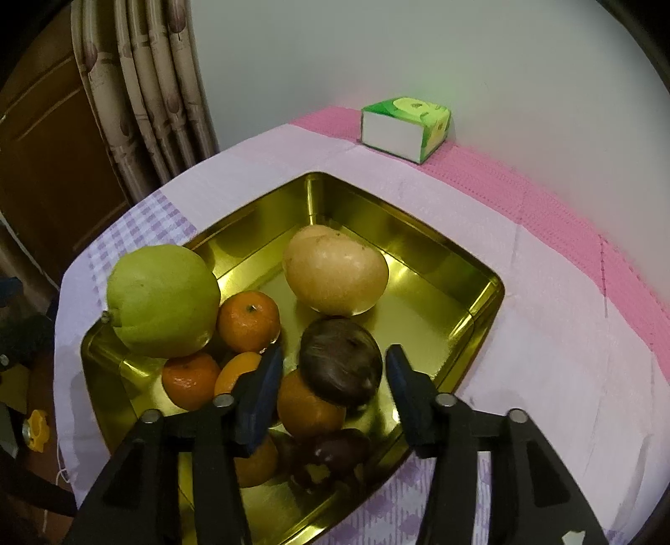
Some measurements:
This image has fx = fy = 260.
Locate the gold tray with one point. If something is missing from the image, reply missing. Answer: 481,302
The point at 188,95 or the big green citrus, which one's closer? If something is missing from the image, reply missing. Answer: The big green citrus.
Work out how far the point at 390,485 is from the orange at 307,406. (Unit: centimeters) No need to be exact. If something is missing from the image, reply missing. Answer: 7 centimetres.
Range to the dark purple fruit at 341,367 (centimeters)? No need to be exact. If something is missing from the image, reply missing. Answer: 10 centimetres.
